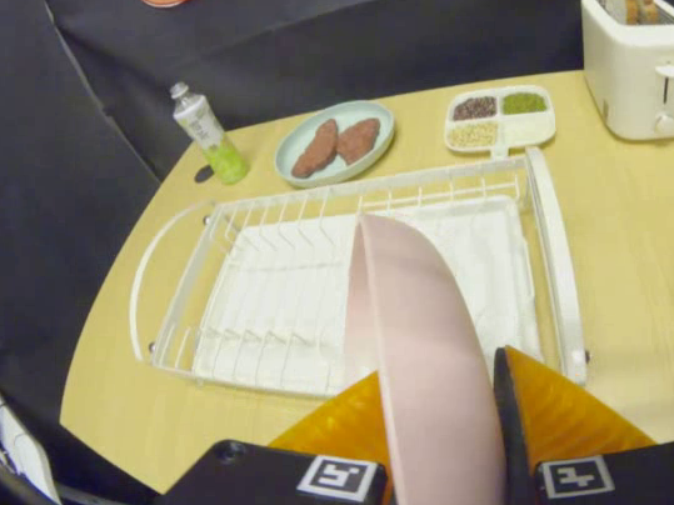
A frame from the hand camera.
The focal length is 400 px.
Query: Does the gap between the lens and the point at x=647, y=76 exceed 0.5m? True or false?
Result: false
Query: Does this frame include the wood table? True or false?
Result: true
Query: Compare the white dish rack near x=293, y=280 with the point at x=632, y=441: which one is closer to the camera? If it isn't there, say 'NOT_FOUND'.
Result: the point at x=632, y=441
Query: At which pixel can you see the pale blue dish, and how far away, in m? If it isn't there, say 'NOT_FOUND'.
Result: x=334, y=143, 0.63m
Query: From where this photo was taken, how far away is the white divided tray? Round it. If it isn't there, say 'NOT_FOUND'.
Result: ~0.51m
